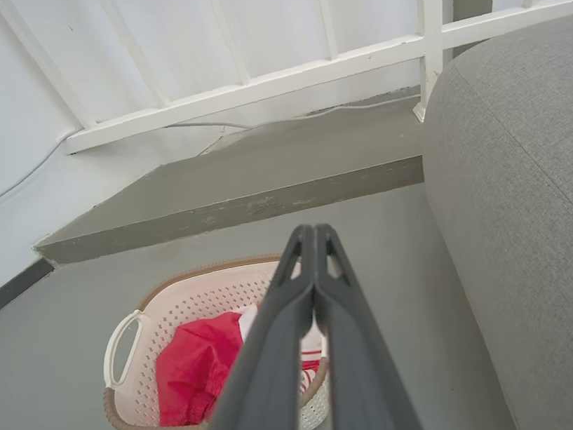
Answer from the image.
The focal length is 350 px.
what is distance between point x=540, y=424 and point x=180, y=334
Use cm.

About 45.8 cm

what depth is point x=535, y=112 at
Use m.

About 0.287 m

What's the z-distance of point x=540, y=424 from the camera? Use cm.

About 24.8 cm

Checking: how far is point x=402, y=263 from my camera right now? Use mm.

About 602 mm

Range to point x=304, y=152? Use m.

About 0.841 m

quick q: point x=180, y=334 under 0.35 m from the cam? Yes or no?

No

